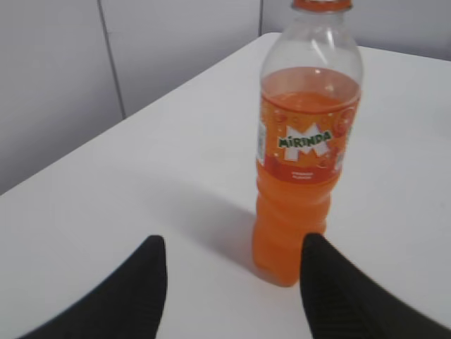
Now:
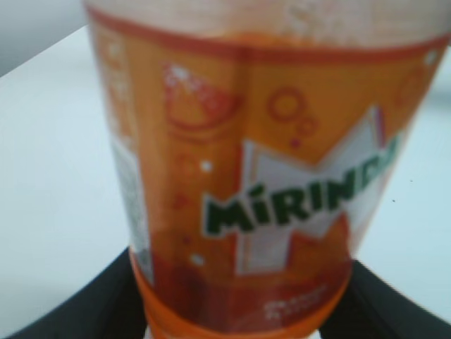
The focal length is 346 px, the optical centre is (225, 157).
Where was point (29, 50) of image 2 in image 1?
[213, 53]
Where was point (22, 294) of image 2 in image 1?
[204, 187]
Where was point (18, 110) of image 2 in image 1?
[207, 97]
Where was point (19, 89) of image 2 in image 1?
[208, 83]
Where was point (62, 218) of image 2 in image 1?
[224, 160]
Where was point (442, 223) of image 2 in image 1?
out of view
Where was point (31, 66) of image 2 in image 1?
[216, 68]
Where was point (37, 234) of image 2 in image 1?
[212, 165]
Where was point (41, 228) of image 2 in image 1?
[214, 163]
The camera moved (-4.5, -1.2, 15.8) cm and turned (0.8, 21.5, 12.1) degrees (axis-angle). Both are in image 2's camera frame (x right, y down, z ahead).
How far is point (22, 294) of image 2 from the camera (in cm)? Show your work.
In image 1: (204, 187)
Lens distortion: small
Corrected for the turn = (204, 187) rotated by (-0.8, -21.5, -12.1) degrees = (73, 214)
Parallax in y = 214 - 294 = -80 px
Pixels from centre = 214 - 157 = 57 px
Depth = (focal length * move down - pixels from centre * move ahead) / parallax = (346 * (-1.2) - 57 * 15.8) / (-80) = (-415.2 - 900.6) / (-80) = -1315.8 / (-80) = 16.4 cm
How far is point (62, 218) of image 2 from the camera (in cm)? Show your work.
In image 1: (224, 160)
Lens distortion: small
Corrected for the turn = (224, 160) rotated by (-0.8, -21.5, -12.1) degrees = (90, 180)
Parallax in y = 180 - 218 = -38 px
Pixels from centre = 180 - 157 = 23 px
Depth = (focal length * move down - pixels from centre * move ahead) / parallax = (346 * (-1.2) - 23 * 15.8) / (-38) = (-415.2 - 363.4) / (-38) = -778.6 / (-38) = 20.5 cm
